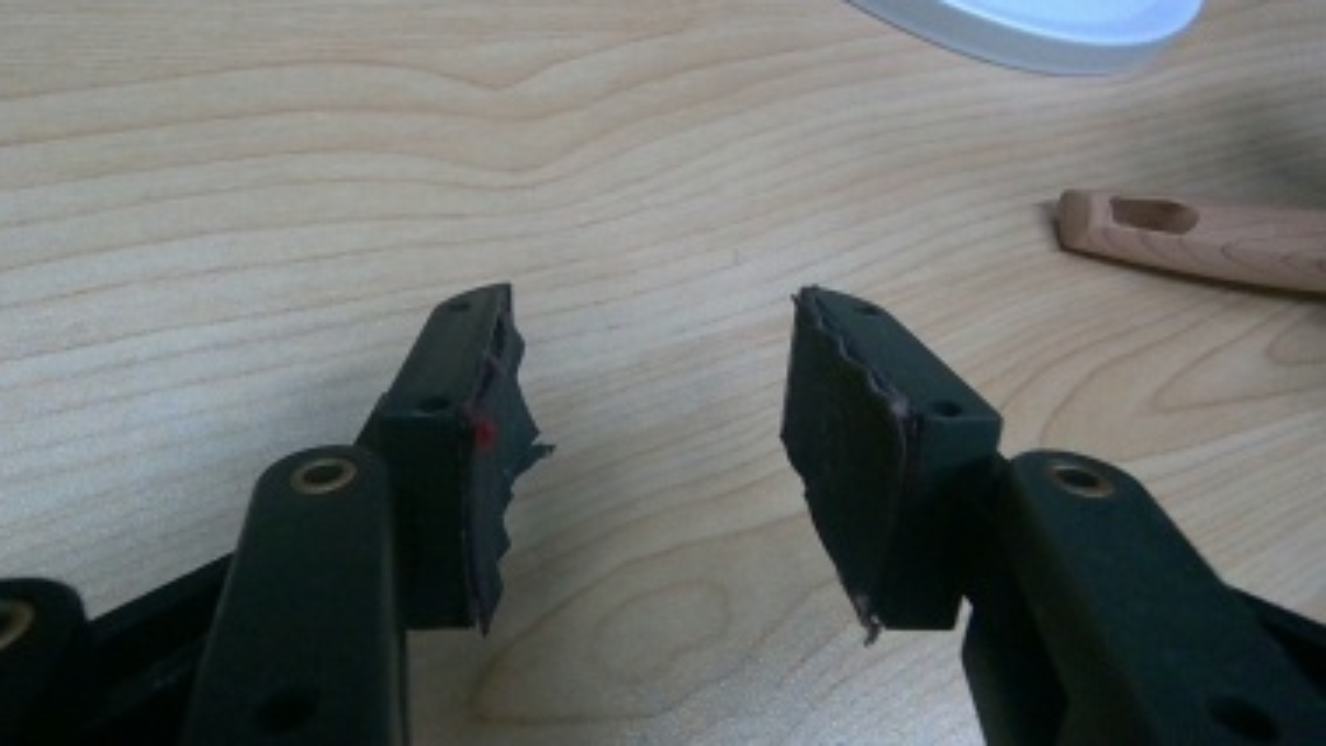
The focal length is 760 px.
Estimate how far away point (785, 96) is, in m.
0.20
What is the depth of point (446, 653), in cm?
11.4
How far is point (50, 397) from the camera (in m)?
0.12
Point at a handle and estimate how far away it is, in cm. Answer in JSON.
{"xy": [1236, 243], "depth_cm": 18.8}
